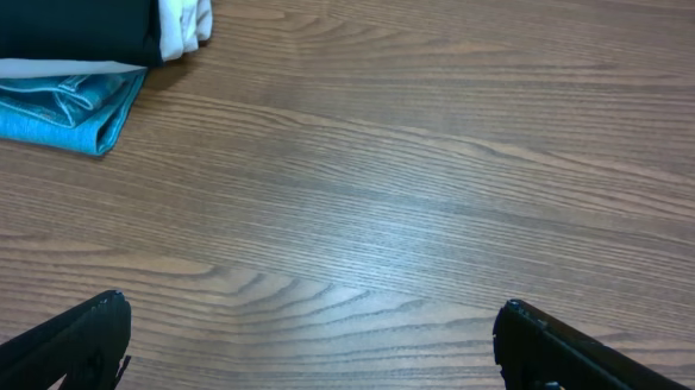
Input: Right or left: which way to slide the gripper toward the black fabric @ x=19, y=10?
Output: Left.
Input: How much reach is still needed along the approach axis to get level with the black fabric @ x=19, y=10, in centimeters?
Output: 21.5 cm.
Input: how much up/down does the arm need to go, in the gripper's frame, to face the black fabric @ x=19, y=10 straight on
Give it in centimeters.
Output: Up 6.0 cm.
